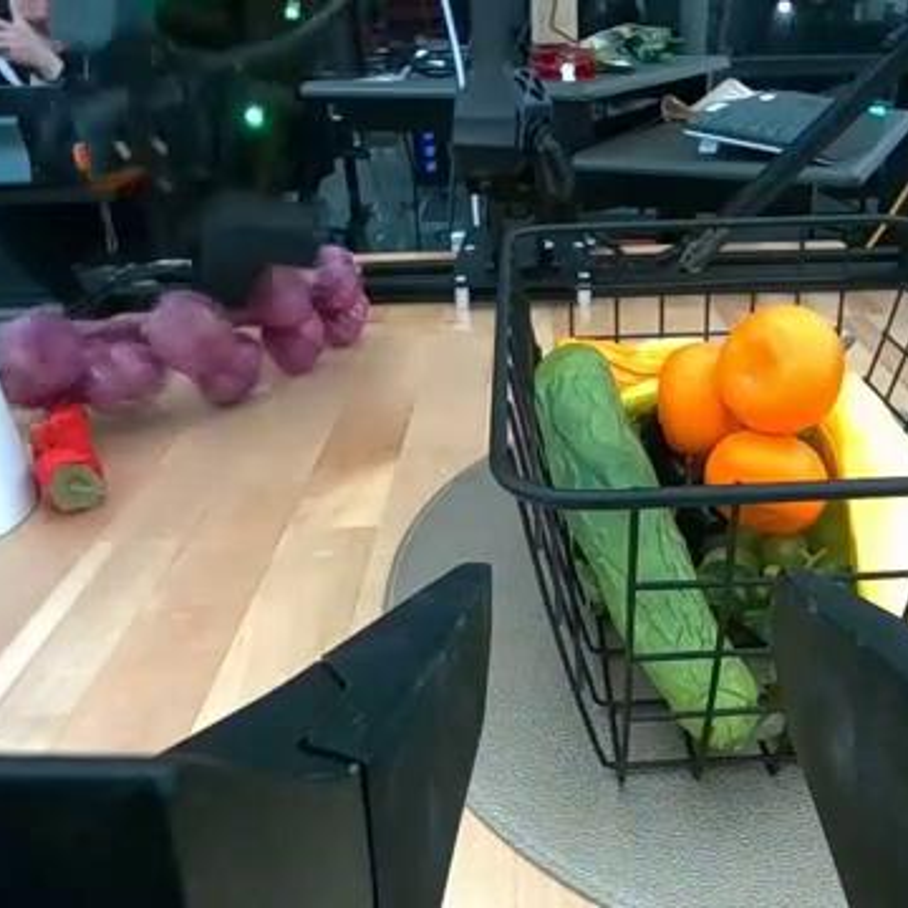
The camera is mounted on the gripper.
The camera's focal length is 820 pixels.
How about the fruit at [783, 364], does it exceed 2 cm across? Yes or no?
Yes.
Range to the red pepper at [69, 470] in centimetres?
41.5 cm.
